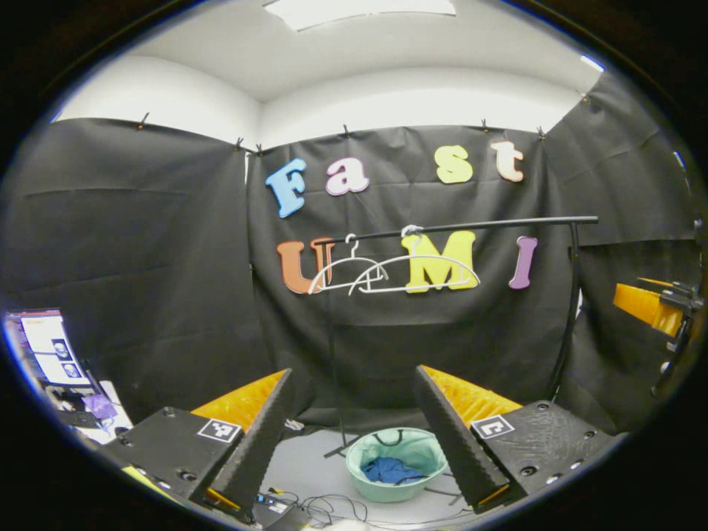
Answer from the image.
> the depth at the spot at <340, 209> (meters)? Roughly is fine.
About 1.08 m.
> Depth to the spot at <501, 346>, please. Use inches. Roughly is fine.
It's about 36 in away.
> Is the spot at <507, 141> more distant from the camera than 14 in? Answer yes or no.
Yes.
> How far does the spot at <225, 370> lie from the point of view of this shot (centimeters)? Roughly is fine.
Looks like 87 cm.
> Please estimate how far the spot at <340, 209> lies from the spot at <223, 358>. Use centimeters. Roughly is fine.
Around 96 cm.
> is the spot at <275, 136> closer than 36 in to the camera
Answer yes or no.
No.
